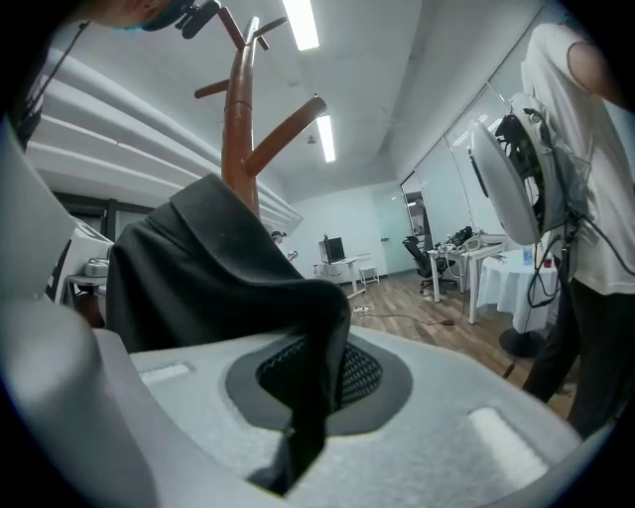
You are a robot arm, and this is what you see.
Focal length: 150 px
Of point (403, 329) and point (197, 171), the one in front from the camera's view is point (197, 171).
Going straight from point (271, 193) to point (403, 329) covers 2.64 metres.
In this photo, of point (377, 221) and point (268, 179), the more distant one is point (377, 221).
